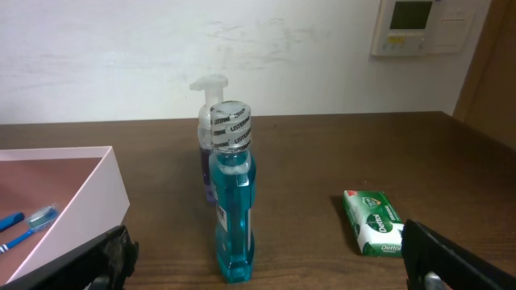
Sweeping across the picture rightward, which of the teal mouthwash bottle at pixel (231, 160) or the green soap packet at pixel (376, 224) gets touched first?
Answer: the teal mouthwash bottle
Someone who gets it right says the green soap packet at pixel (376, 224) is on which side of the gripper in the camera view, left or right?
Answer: right
